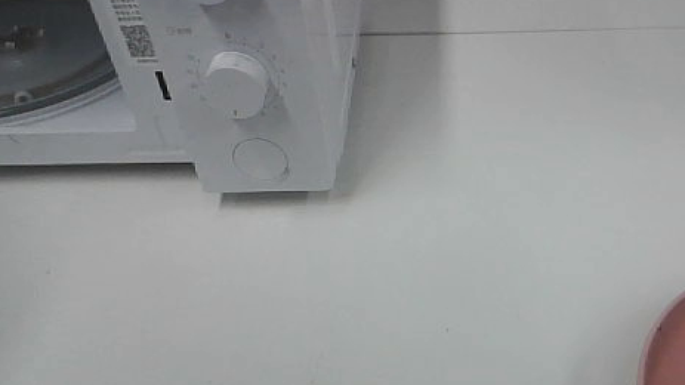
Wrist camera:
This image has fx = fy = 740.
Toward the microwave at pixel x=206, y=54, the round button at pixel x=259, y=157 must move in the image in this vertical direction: up.
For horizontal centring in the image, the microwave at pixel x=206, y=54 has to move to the right.
